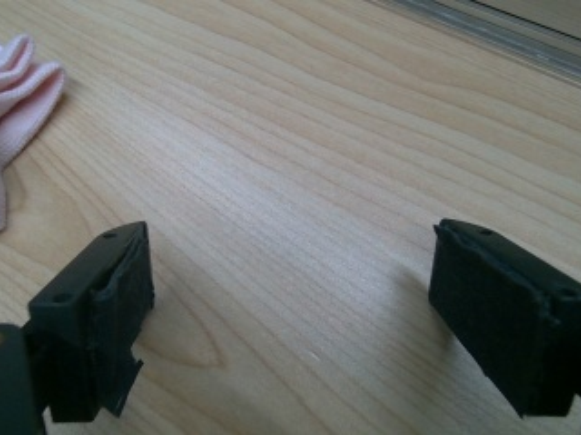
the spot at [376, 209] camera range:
0.120 m
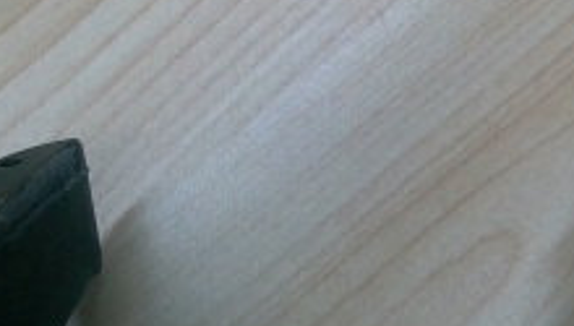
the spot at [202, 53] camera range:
0.113 m
